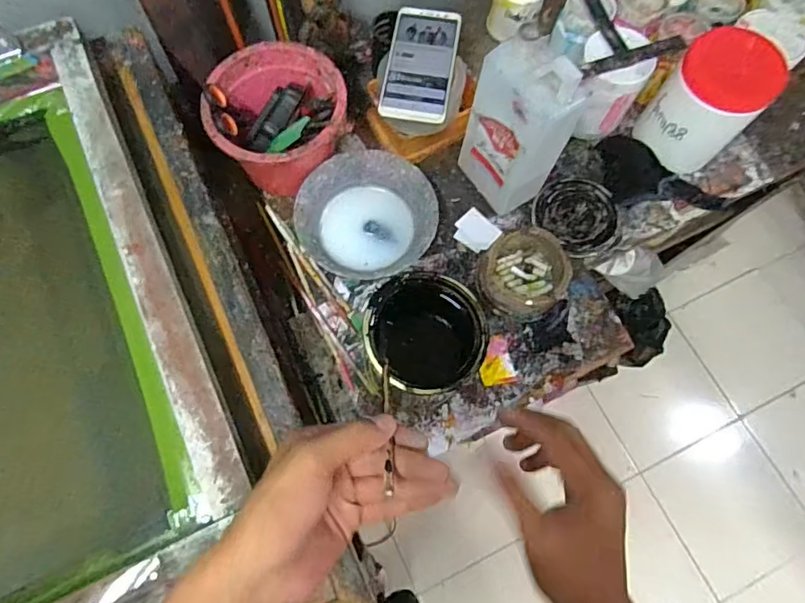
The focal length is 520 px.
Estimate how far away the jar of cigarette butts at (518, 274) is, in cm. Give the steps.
Edge pixels: (477, 274), (572, 274)
Real size parallel to the image plane ≈ 10.9 cm
Apparent size = 572 - 477 = 95 px
Depth = focal length × real size / apparent size = 520 × 10.9 / 95 = 59.7 cm
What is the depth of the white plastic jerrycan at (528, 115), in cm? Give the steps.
Edge pixels: (544, 37), (499, 215)
Real size parallel to the image plane ≈ 19.6 cm
Apparent size = √((544 - 499)² + (215 - 37)²) = 184 px
Depth = focal length × real size / apparent size = 520 × 19.6 / 184 = 55.4 cm
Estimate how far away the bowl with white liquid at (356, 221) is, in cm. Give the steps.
Edge pixels: (293, 214), (439, 214)
Real size parallel to the image plane ≈ 17.1 cm
Apparent size = 439 - 293 = 146 px
Depth = focal length × real size / apparent size = 520 × 17.1 / 146 = 60.9 cm
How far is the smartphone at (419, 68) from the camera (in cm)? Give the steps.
Edge pixels: (425, 8), (409, 125)
Real size parallel to the image plane ≈ 13.6 cm
Apparent size = √((425 - 409)² + (125 - 8)²) = 118 px
Depth = focal length × real size / apparent size = 520 × 13.6 / 118 = 59.9 cm
